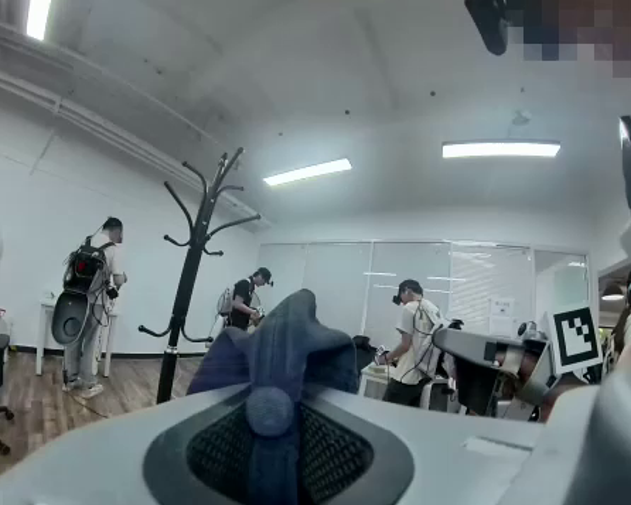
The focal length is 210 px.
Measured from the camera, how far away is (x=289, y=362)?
0.297 feet

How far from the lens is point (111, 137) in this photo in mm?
1707

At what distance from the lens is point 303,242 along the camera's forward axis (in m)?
3.97

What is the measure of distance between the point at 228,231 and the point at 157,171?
168.9 cm

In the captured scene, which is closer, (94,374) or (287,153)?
(94,374)

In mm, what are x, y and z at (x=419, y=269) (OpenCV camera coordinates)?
(1507, 220, 3043)

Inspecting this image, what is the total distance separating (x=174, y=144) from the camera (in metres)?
2.64

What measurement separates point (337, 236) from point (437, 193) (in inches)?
70.84

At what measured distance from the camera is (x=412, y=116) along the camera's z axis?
2.61m

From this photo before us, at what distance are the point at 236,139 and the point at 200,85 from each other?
115.4 centimetres

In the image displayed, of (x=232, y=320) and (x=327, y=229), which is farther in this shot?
(x=327, y=229)

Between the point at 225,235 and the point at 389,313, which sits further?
the point at 225,235

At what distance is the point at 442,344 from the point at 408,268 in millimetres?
3118

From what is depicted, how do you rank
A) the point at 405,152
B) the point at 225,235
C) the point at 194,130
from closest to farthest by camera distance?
the point at 194,130 < the point at 405,152 < the point at 225,235

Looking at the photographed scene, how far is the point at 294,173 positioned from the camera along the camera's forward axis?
2.73m

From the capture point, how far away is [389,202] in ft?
11.83

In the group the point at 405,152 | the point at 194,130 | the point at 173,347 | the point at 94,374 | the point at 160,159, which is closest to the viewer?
the point at 173,347

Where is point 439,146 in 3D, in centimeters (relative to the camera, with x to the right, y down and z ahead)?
(182.4, -154.5, 289.7)

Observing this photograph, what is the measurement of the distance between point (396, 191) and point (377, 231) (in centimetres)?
80.3

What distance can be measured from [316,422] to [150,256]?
3.44 metres

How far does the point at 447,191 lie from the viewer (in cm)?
328.5

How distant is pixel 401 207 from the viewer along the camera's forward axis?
3.50 metres

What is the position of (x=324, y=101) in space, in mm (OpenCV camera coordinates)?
(190, -2018, 2630)
